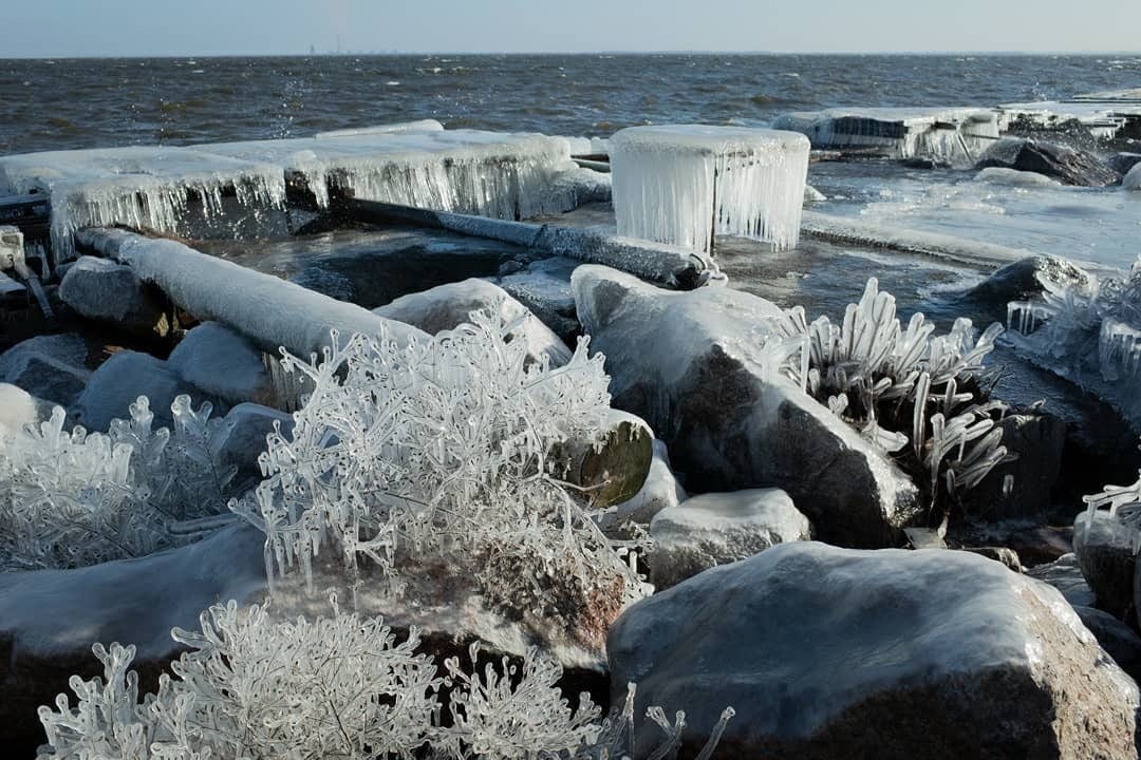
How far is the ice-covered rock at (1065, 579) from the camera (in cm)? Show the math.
Edge pixels: (1068, 552), (1093, 607)
True size ≈ 19.7 cm
Size in the image = √((1093 − 1068)² + (607 − 552)²) = 60 px
Focal length ≈ 1010 px
Depth = focal length × true size ÷ size in the image = 1010 × 19.7 ÷ 60 = 331.6 cm
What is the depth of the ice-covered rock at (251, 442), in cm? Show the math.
Edge pixels: (213, 437), (290, 437)
True size ≈ 26.3 cm
Size in the image = 290 − 213 = 77 px
Depth = focal length × true size ÷ size in the image = 1010 × 26.3 ÷ 77 = 345.0 cm
